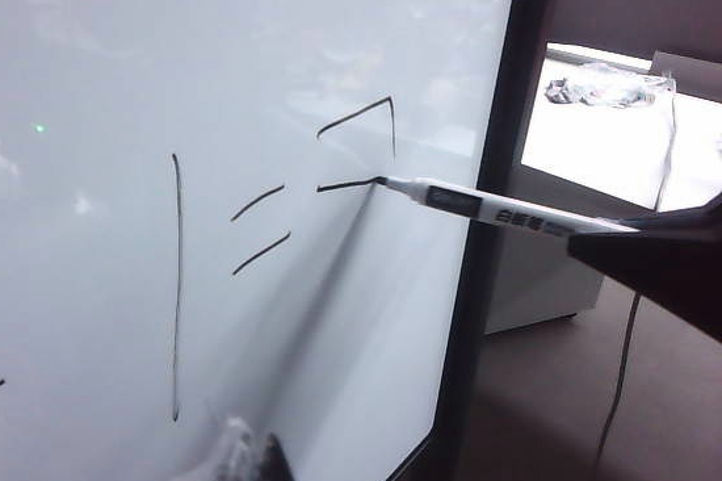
Side of the whiteboard at (75, 45) with respect to the end effector: left or right? Reply in plain English.
Answer:
Aligning the TCP with the whiteboard at (75, 45) requires a shift to the left.
what depth is the whiteboard at (75, 45) at
Reply in plain English.
Answer:
The distance between the lens and the whiteboard at (75, 45) is 17.7cm.
